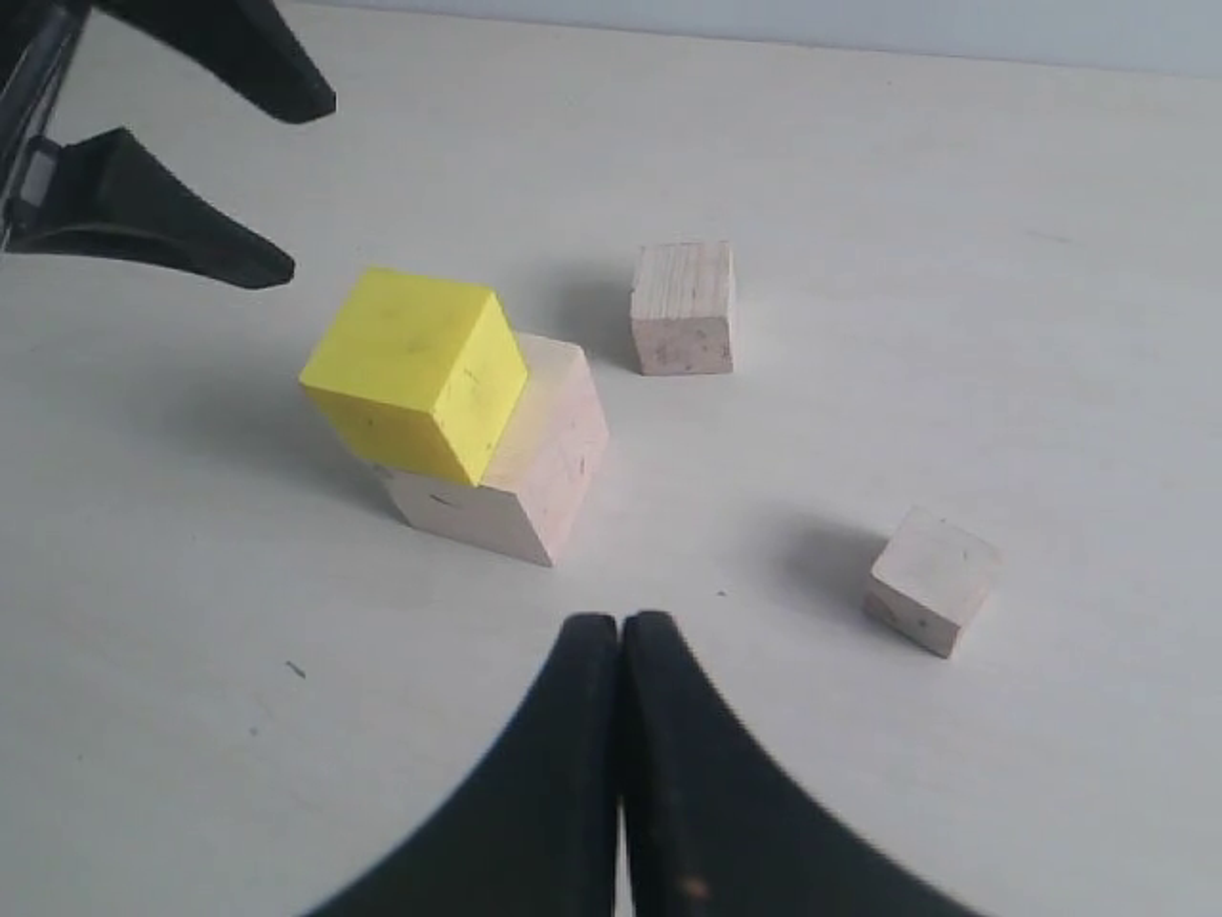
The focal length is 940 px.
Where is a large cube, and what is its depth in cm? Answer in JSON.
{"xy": [520, 514], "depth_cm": 41.2}
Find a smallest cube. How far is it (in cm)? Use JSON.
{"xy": [936, 572], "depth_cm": 38.1}
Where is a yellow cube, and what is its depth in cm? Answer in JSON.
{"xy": [413, 373], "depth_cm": 35.9}
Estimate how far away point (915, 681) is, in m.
0.399
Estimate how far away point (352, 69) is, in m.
0.708
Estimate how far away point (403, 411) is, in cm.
35.7
